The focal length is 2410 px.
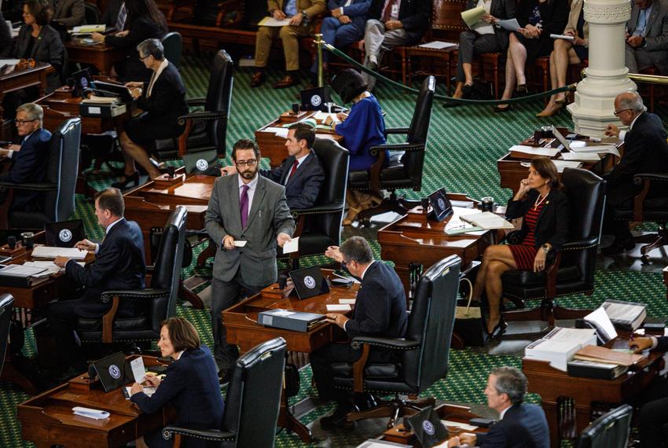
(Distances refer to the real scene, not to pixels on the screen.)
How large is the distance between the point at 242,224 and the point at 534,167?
77.6 inches

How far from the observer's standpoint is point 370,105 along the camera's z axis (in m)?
18.3

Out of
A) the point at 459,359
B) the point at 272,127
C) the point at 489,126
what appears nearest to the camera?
the point at 459,359

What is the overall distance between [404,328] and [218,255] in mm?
2181

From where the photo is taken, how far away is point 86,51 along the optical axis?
24625 mm

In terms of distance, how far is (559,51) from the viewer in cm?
2378

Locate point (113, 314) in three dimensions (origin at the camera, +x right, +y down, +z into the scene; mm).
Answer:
(-1279, 527, 13977)

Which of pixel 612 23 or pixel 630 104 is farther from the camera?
pixel 612 23

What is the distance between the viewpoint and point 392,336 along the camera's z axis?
12.6 m

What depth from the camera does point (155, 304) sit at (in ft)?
45.9

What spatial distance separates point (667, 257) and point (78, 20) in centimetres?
1042

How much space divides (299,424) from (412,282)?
326 centimetres

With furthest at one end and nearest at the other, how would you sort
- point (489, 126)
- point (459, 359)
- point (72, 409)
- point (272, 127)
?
point (489, 126) > point (272, 127) > point (459, 359) > point (72, 409)

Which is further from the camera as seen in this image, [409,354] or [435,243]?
[435,243]

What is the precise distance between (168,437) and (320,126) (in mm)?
8042

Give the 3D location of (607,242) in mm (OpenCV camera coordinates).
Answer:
(2041, 138, 17953)

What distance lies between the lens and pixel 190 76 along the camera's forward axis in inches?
1106

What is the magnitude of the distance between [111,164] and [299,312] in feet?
31.6

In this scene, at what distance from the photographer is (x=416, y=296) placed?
40.4 ft

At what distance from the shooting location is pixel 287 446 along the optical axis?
507 inches

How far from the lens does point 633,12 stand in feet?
75.4

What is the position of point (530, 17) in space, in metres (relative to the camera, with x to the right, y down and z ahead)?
(1.99, -2.09, 24.36)

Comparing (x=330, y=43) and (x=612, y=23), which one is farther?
(x=330, y=43)
